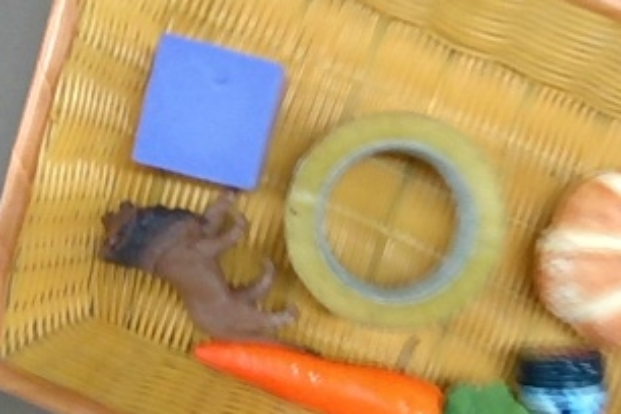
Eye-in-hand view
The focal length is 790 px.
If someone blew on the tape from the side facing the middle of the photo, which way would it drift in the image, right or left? right
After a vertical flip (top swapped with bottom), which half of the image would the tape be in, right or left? right
